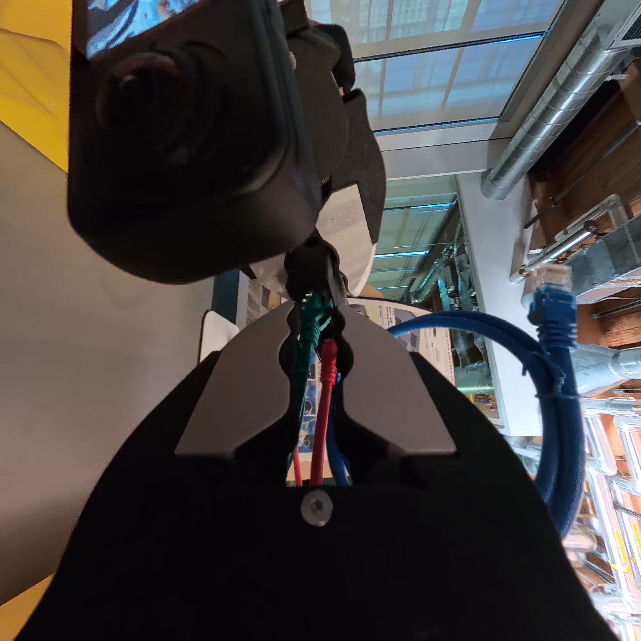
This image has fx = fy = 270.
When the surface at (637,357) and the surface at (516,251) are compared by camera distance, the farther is the surface at (516,251).
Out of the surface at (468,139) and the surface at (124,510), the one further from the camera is the surface at (468,139).
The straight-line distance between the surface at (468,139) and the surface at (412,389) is four hundred ten centimetres.
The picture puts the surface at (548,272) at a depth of eleven centimetres.
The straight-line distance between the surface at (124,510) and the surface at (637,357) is two hundred seventy-three centimetres.
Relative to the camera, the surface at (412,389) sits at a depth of eight centimetres.
